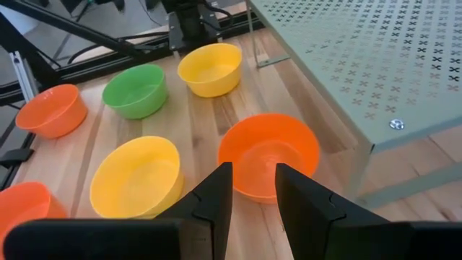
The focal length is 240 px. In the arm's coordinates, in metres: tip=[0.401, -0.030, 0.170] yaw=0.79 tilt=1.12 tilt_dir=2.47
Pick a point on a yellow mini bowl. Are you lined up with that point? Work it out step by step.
Yellow mini bowl: at (209, 67)
Going straight down, the gripper lands: below the image
Offset right in the image ≈ -0.094 m
Offset up in the image ≈ 0.359 m
Image right, in the arm's axes = (cos(yaw), sin(yaw)) = (cos(0.79), sin(0.79)) = (0.704, 0.710)
Image up, in the arm's axes = (-sin(yaw), cos(yaw)) = (-0.710, 0.704)
Move = offset right × image right + offset up × image up = -0.094 × (0.704, 0.710) + 0.359 × (-0.710, 0.704) = (-0.321, 0.186) m
New position = tip + move = (0.401, -0.030) + (-0.321, 0.186) = (0.080, 0.156) m
Length of the move = √((-0.321)² + 0.186²) = 0.371 m
Lined up (within 0.02 m)? 0.371 ≥ 0.02, so no
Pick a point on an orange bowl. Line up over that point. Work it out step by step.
Orange bowl: at (68, 111)
Going straight down, the gripper lands: below the image
Offset right in the image ≈ -0.346 m
Offset up in the image ≈ 0.254 m
Image right, in the arm's axes = (cos(yaw), sin(yaw)) = (cos(0.79), sin(0.79)) = (0.704, 0.710)
Image up, in the arm's axes = (-sin(yaw), cos(yaw)) = (-0.710, 0.704)
Move = offset right × image right + offset up × image up = -0.346 × (0.704, 0.710) + 0.254 × (-0.710, 0.704) = (-0.424, -0.067) m
New position = tip + move = (0.401, -0.030) + (-0.424, -0.067) = (-0.023, -0.097) m
Length of the move = √((-0.424)² + (-0.067)²) = 0.429 m
Already lined up (within 0.02 m)? 0.429 ≥ 0.02, so no
